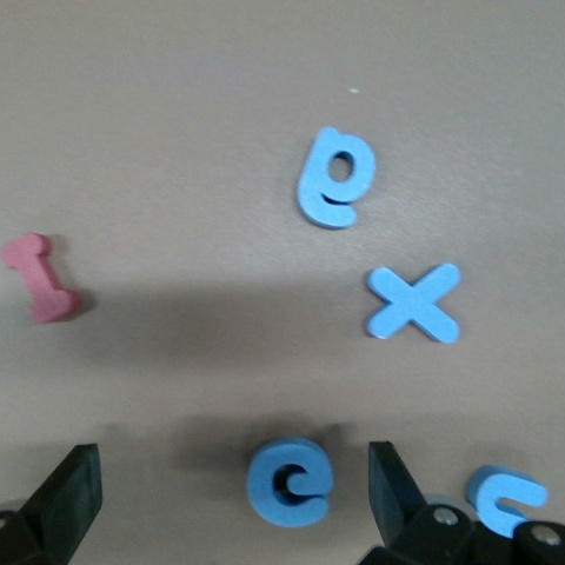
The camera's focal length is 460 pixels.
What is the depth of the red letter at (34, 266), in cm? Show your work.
Real size ~ 3.3 cm
Endpoints: (19, 238), (63, 319)
Size in the image = sqrt((63 - 19)**2 + (319 - 238)**2) = 92 px
Depth = focal length * real size / size in the image = 460 * 3.3 / 92 = 16.5 cm
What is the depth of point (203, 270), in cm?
17.1
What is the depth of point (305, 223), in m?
0.170
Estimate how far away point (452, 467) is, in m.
0.171
